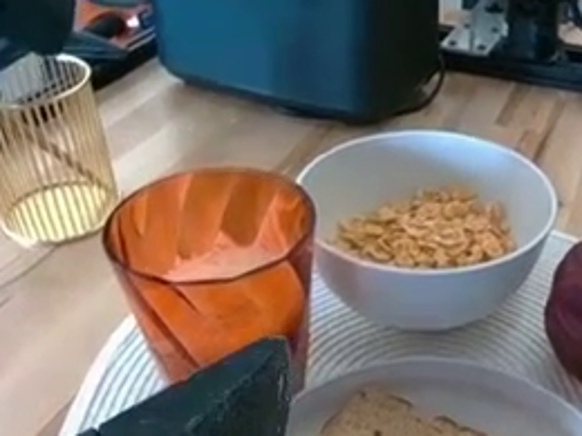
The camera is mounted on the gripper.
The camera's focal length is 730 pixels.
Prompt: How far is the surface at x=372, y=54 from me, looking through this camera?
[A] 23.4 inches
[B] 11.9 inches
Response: [A]

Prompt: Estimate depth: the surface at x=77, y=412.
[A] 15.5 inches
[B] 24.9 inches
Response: [A]

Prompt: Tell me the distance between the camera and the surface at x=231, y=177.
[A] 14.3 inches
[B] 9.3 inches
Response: [A]

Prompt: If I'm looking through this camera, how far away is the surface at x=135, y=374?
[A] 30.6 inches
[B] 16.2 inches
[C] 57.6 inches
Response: [B]

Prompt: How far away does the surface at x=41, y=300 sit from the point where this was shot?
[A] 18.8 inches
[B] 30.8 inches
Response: [A]

